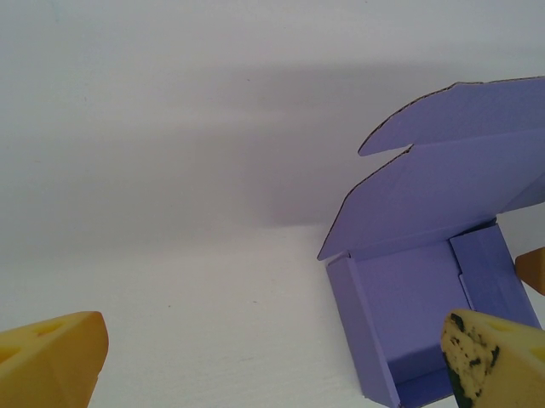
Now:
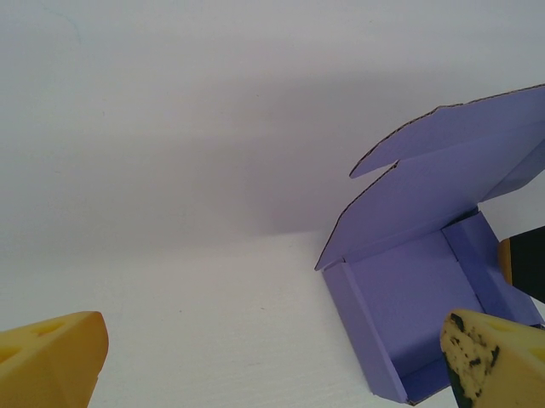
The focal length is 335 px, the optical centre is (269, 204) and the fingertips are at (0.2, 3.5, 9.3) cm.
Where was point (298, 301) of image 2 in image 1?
[294, 295]
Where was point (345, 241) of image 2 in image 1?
[351, 233]
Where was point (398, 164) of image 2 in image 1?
[412, 149]
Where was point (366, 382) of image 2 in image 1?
[359, 382]
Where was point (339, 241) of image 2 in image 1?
[344, 232]
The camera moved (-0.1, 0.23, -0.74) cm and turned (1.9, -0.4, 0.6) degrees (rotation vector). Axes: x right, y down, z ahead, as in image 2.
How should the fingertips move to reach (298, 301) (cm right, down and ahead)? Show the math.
Match in image 1: (294, 295)
Lens distortion: small
Corrected for the turn = (294, 295) rotated by (-1.9, 0.4, -0.6) degrees = (298, 307)
Shift in y = 307 - 301 = 6 px, too small to triangulate
Estimated depth ≈ 27.0 cm
Right of the camera = (x - centre x) × depth / focal length = (298 - 269) × 27.0 / 335 = 2.3 cm
Down from the camera = (y - centre y) × depth / focal length = (301 - 204) × 27.0 / 335 = 7.8 cm
From the fingertips = (right, down, depth) - fingertips = (2.3, 7.8, 27.0) - (0.2, 3.5, 9.3) = (2.1, 4.3, 17.7) cm
Would closing now pinch that exact spot? no
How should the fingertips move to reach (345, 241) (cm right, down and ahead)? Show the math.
Match in image 1: (351, 233)
Lens distortion: small
Corrected for the turn = (351, 233) rotated by (-1.9, 0.4, -0.6) degrees = (354, 243)
Shift in x = 354 - 345 = 9 px, too small to triangulate
Estimated depth ≈ 24.0 cm
Right of the camera = (x - centre x) × depth / focal length = (345 - 269) × 24.0 / 335 = 5.4 cm
Down from the camera = (y - centre y) × depth / focal length = (241 - 204) × 24.0 / 335 = 2.7 cm
From the fingertips = (right, down, depth) - fingertips = (5.4, 2.7, 24.0) - (0.2, 3.5, 9.3) = (5.2, -0.8, 14.7) cm
Would closing now pinch that exact spot? no
